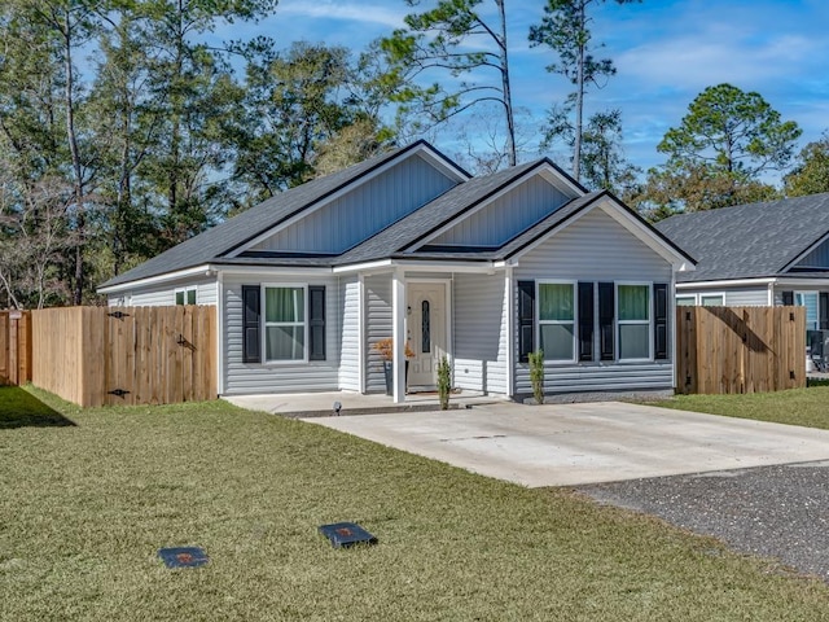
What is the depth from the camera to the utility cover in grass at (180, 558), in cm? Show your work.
Edges: (159, 557), (208, 556)
True size across the line of sight ≈ 32.4 cm
Size in pixels = sqrt((208 - 159)^2 + (557 - 556)^2) = 49 px
Focal length ≈ 910 px
Depth = focal length * true size / size in pixels = 910 * 32.4 / 49 = 601.7 cm
